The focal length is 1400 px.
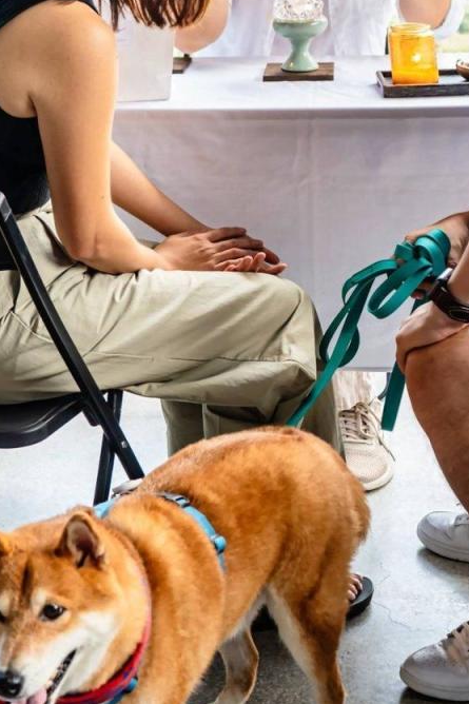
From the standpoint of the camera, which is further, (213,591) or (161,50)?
(161,50)

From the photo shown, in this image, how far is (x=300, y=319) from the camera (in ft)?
7.32

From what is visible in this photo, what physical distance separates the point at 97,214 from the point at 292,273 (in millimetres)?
626

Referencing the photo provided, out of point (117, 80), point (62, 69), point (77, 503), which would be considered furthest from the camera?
point (77, 503)

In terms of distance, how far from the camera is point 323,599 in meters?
1.92

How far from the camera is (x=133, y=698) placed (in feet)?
5.59

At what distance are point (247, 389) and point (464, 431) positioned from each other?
358 mm

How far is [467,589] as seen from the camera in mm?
2480

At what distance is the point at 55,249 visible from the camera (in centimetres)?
222

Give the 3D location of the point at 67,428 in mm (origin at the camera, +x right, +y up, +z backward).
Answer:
(-371, -169, -3186)

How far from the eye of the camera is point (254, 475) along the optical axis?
188cm

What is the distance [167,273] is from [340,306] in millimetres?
533

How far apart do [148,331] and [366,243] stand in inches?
23.0

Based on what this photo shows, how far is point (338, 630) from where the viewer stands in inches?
76.6

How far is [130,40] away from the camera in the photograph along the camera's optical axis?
2439mm

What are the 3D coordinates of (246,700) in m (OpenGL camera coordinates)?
(0.02, -0.52, -2.16)

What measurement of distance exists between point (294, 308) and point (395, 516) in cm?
70

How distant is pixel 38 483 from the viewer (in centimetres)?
290

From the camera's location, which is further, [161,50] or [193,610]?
[161,50]

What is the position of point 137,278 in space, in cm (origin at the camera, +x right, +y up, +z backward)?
(-15, 11, -220)

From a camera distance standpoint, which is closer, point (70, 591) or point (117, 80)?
point (70, 591)

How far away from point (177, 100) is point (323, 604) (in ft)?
3.30

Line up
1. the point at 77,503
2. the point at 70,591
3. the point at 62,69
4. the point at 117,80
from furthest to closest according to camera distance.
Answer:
the point at 77,503 → the point at 117,80 → the point at 62,69 → the point at 70,591
